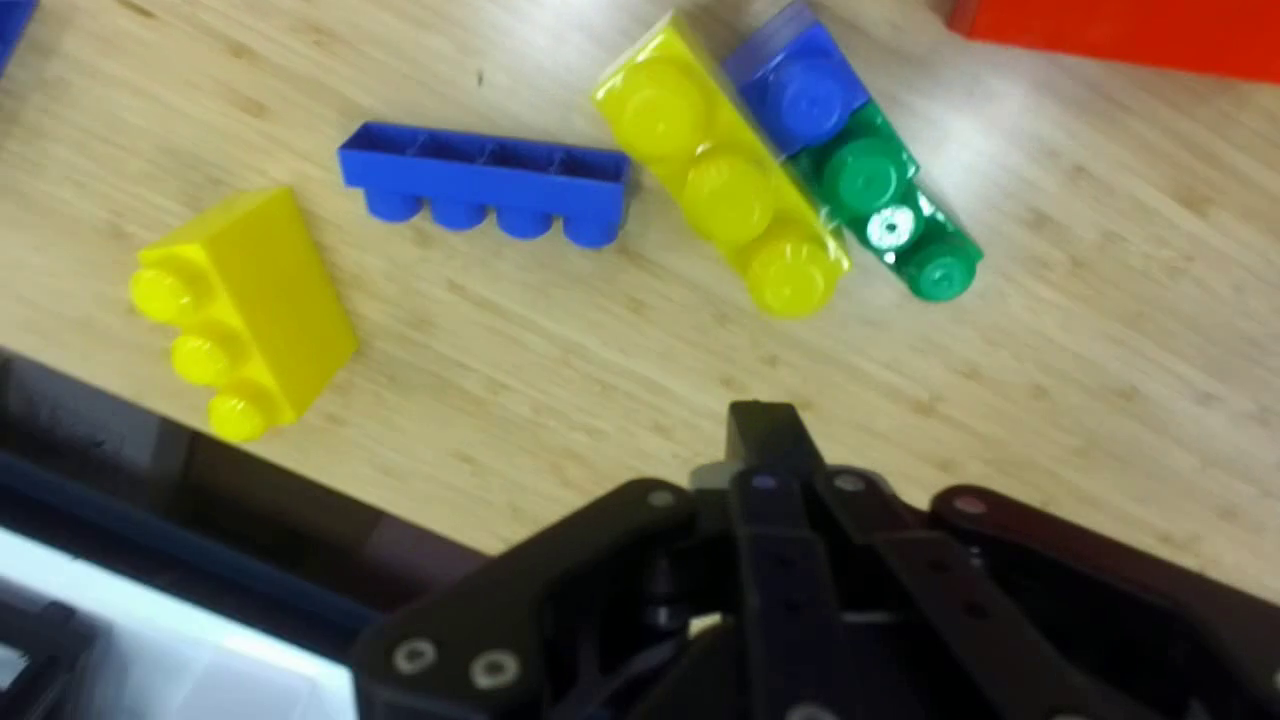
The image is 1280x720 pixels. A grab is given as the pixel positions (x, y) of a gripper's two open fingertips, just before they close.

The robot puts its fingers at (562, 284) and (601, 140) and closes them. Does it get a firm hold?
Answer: No

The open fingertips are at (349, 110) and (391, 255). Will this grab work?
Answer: No

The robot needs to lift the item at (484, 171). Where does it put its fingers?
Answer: [[495, 112], [500, 240]]

